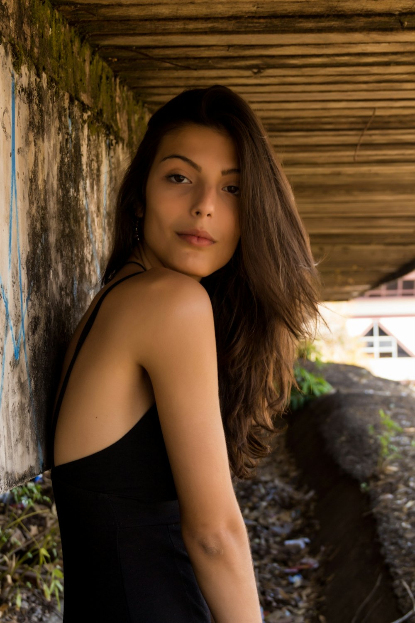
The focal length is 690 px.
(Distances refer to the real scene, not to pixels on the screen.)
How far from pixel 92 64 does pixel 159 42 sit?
28cm

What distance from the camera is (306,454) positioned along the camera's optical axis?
8.23 metres

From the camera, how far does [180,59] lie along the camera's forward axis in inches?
115

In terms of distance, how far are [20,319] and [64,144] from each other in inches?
27.5

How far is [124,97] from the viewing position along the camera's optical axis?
128 inches

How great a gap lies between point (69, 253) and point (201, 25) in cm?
97

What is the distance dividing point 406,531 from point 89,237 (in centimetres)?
339

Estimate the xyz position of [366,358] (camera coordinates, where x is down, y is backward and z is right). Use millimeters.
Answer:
(1243, -18250, 4227)

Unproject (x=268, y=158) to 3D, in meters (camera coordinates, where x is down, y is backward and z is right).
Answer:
(-0.47, -2.09, 0.19)

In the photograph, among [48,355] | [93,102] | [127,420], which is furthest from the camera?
[93,102]

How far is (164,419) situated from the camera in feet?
5.27

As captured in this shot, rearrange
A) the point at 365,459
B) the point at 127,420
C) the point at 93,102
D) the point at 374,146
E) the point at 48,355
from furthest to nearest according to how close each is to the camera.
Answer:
1. the point at 365,459
2. the point at 374,146
3. the point at 93,102
4. the point at 48,355
5. the point at 127,420

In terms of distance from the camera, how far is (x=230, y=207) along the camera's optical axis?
6.61 ft

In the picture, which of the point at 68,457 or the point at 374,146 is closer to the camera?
the point at 68,457

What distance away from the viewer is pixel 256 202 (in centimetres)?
200

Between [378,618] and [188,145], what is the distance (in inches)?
128

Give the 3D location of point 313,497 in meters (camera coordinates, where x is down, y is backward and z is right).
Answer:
(1.85, -6.83, 1.06)

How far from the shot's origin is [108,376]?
162cm

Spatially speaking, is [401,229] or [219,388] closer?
[219,388]

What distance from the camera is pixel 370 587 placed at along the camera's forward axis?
14.5ft

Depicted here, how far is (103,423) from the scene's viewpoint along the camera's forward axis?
5.33 feet

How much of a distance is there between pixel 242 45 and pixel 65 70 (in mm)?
827

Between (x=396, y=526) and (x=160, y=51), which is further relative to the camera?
(x=396, y=526)
